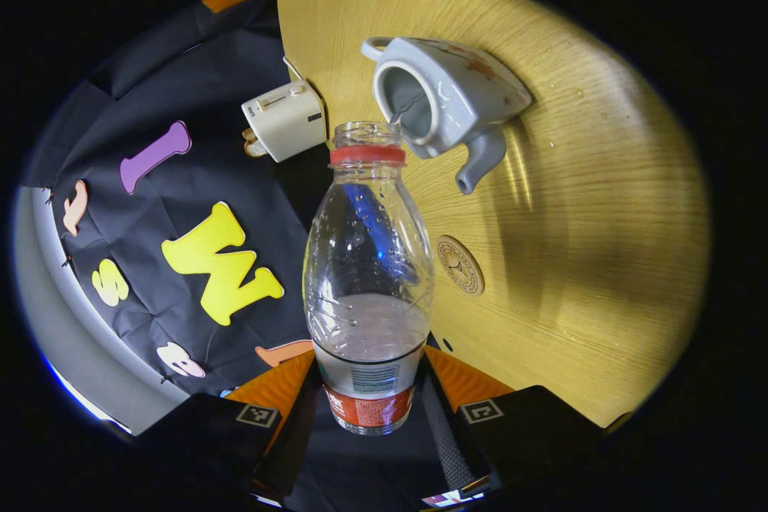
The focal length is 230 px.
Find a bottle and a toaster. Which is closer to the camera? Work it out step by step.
Bottle: pixel (369, 277), depth: about 8.4 cm
Toaster: pixel (285, 119), depth: about 33.4 cm
Comparison: 8.4 < 33.4
Closer: bottle
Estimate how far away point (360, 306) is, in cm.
8.5
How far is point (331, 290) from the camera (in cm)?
8.6
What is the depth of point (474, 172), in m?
0.09
